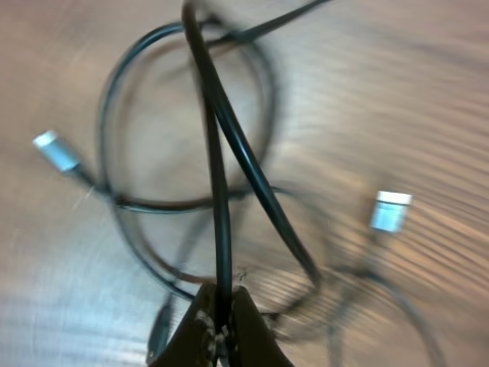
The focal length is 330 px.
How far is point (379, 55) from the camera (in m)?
0.205
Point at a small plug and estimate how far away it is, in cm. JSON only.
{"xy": [392, 203], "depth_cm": 22.7}
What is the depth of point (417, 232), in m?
0.232
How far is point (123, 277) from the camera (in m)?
0.229
